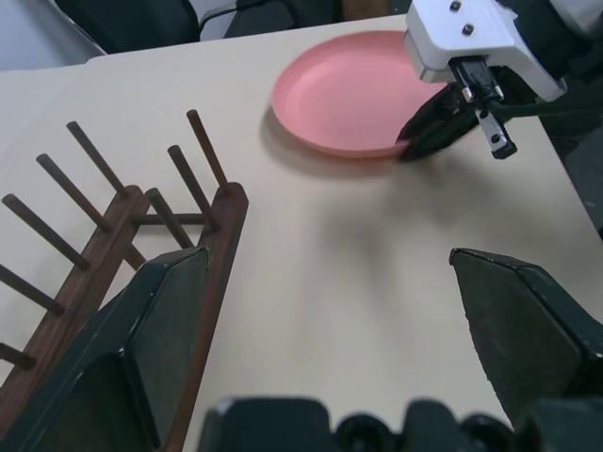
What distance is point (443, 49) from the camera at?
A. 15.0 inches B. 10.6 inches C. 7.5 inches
C
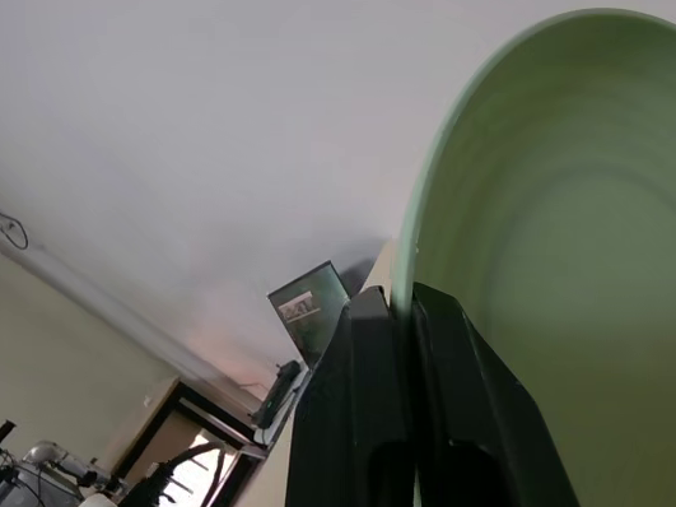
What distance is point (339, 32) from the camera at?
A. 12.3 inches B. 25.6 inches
B
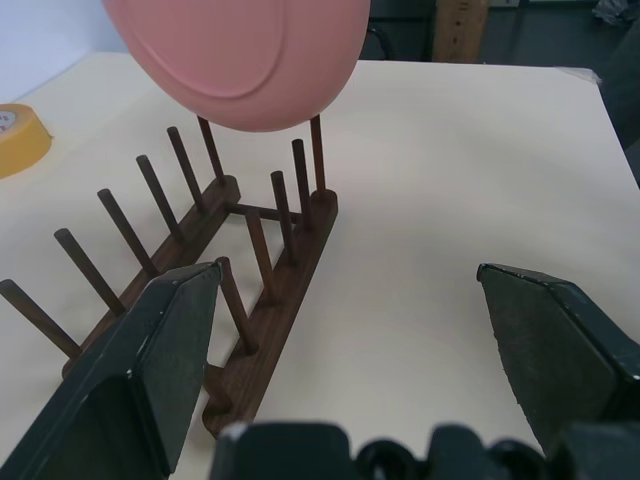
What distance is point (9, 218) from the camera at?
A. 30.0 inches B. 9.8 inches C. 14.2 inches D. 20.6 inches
C
